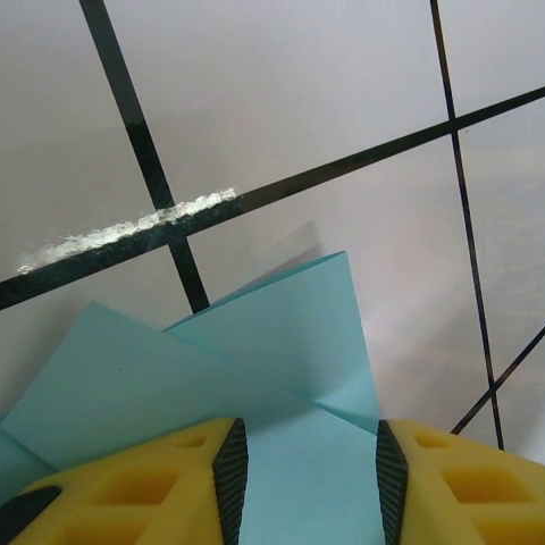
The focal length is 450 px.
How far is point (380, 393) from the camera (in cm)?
12.9
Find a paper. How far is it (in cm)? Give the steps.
Position in the image: (290, 329)
Endpoints: (271, 381), (331, 255)
Size in the image = sqrt((331 - 271)^2 + (381 - 255)^2) = 140 px
Real size ≈ 3.3 cm
Depth = focal length * real size / size in the image = 450 * 3.3 / 140 = 10.6 cm
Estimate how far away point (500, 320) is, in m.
0.173
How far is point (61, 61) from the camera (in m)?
0.071
